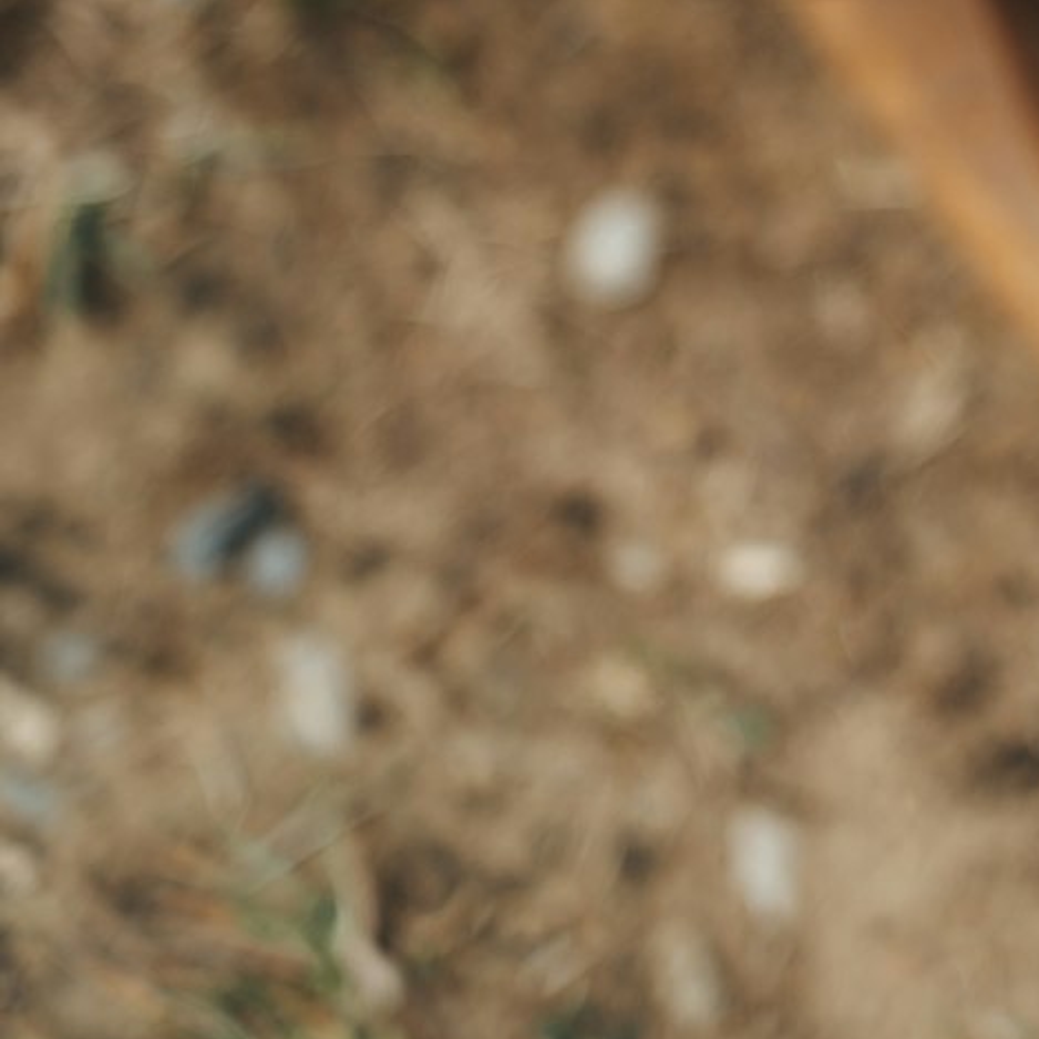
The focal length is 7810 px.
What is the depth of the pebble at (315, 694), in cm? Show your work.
Edges: (311, 630), (322, 759)
Real span ≈ 2.0 cm
Span in pixels = √((322 − 311)² + (759 − 630)²) = 129 px
Distance = focal length × real span ÷ span in pixels = 7810 × 2.0 ÷ 129 = 121.1 cm
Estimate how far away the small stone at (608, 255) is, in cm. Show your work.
Edges: (612, 189), (612, 309)
Real span ≈ 2.0 cm
Span in pixels = 309 − 189 = 120 px
Distance = focal length × real span ÷ span in pixels = 7810 × 2.0 ÷ 120 = 130.2 cm
